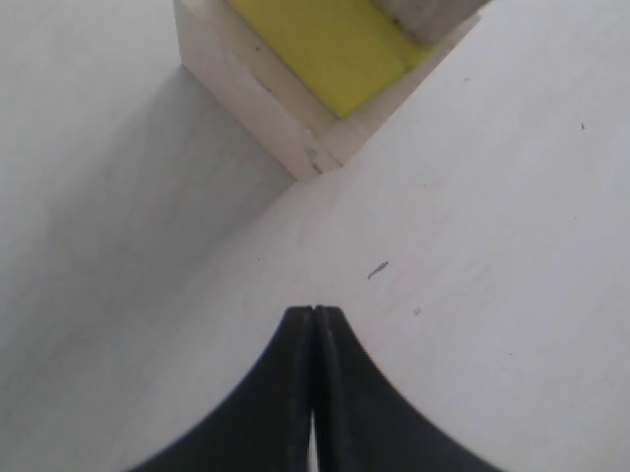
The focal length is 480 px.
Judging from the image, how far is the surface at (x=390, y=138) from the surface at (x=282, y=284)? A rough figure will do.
roughly 10 cm
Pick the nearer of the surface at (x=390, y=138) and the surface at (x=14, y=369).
the surface at (x=14, y=369)
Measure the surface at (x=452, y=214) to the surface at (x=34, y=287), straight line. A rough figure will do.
roughly 21 cm
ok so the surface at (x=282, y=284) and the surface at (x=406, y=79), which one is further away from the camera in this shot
the surface at (x=282, y=284)
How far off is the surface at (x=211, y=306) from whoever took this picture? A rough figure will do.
roughly 24 cm
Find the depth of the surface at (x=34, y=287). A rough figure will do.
roughly 22 cm
